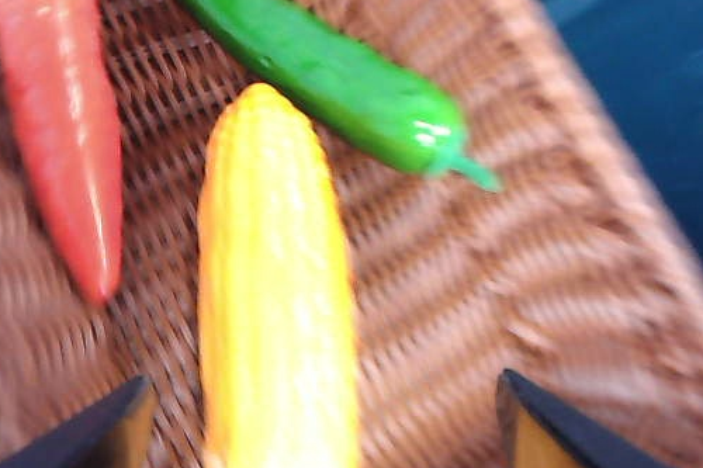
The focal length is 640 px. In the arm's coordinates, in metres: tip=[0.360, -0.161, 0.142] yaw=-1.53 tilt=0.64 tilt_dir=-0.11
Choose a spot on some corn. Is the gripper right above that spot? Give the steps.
Corn: at (276, 336)
Going straight down, the gripper lands at: (309, 398)
Error right in the picture ≈ -0.009 m
Error up in the picture ≈ 0.016 m
Picture right, in the arm's axes = (cos(yaw), sin(yaw)) = (cos(-1.53), sin(-1.53)) = (0.041, -0.999)
Picture up, in the arm's axes = (-sin(yaw), cos(yaw)) = (0.999, 0.041)
Move = error right × picture right + error up × picture up = -0.009 × (0.041, -0.999) + 0.016 × (0.999, 0.041) = (0.016, 0.010) m
New position = tip + move = (0.360, -0.161) + (0.016, 0.010) = (0.376, -0.151) m
Distance to move = √(0.016² + 0.010²) = 0.019 m
Lined up (within 0.02 m)? 0.019 < 0.02, so yes
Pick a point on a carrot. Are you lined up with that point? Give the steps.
Carrot: at (56, 96)
Going straight down, the gripper lands at: (309, 398)
Error right in the picture ≈ -0.078 m
Error up in the picture ≈ 0.091 m
Picture right, in the arm's axes = (cos(yaw), sin(yaw)) = (cos(-1.53), sin(-1.53)) = (0.041, -0.999)
Picture up, in the arm's axes = (-sin(yaw), cos(yaw)) = (0.999, 0.041)
Move = error right × picture right + error up × picture up = -0.078 × (0.041, -0.999) + 0.091 × (0.999, 0.041) = (0.088, 0.082) m
New position = tip + move = (0.360, -0.161) + (0.088, 0.082) = (0.448, -0.079) m
Distance to move = √(0.088² + 0.082²) = 0.120 m
Lined up (within 0.02 m)? 0.120 ≥ 0.02, so no
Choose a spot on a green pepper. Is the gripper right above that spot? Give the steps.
Green pepper: at (304, 55)
Going straight down, the gripper lands at: (309, 398)
Error right in the picture ≈ 0.000 m
Error up in the picture ≈ 0.118 m
Picture right, in the arm's axes = (cos(yaw), sin(yaw)) = (cos(-1.53), sin(-1.53)) = (0.041, -0.999)
Picture up, in the arm's axes = (-sin(yaw), cos(yaw)) = (0.999, 0.041)
Move = error right × picture right + error up × picture up = 0.000 × (0.041, -0.999) + 0.118 × (0.999, 0.041) = (0.118, 0.005) m
New position = tip + move = (0.360, -0.161) + (0.118, 0.005) = (0.478, -0.156) m
Distance to move = √(0.118² + 0.005²) = 0.118 m
Lined up (within 0.02 m)? 0.118 ≥ 0.02, so no
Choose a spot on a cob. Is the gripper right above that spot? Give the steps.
Cob: at (317, 463)
Going straight down, the gripper lands at: (309, 398)
Error right in the picture ≈ 0.001 m
Error up in the picture ≈ -0.017 m
Picture right, in the arm's axes = (cos(yaw), sin(yaw)) = (cos(-1.53), sin(-1.53)) = (0.041, -0.999)
Picture up, in the arm's axes = (-sin(yaw), cos(yaw)) = (0.999, 0.041)
Move = error right × picture right + error up × picture up = 0.001 × (0.041, -0.999) + (-0.017) × (0.999, 0.041) = (-0.017, -0.002) m
New position = tip + move = (0.360, -0.161) + (-0.017, -0.002) = (0.343, -0.163) m
Distance to move = √((-0.017)² + (-0.002)²) = 0.017 m
Lined up (within 0.02 m)? 0.017 < 0.02, so yes
